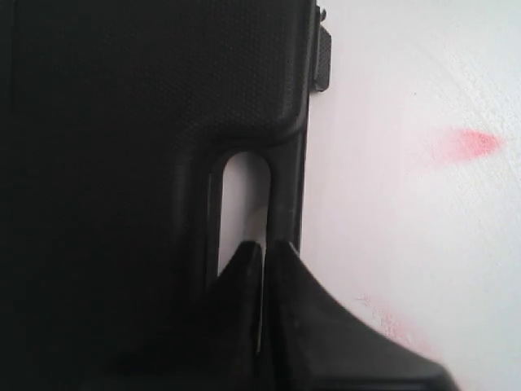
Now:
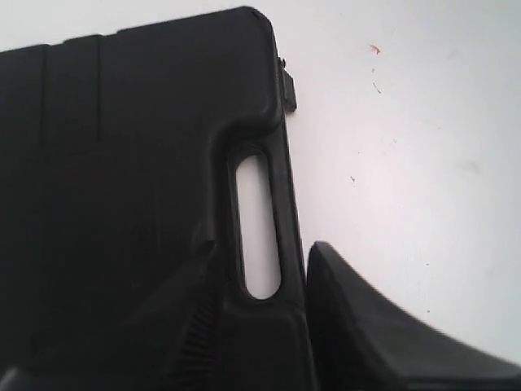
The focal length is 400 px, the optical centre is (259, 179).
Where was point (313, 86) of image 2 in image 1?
out of view
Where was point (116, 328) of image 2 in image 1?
on the gripper
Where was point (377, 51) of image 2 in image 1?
out of view
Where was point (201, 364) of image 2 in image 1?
on the gripper
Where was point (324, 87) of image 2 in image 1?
out of view
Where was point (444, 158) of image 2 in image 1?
out of view
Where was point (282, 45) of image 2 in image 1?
out of view
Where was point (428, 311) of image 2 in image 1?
out of view
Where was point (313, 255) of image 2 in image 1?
on the gripper
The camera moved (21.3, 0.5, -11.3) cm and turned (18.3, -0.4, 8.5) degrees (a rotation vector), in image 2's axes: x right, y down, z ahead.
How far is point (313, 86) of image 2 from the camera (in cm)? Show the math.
Same point in image 1: out of view, so can't triangulate
Estimated depth ≈ 30.7 cm
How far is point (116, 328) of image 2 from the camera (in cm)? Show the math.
Same point in image 1: it moves with the camera, so can't triangulate
Estimated depth ≈ 7.0 cm
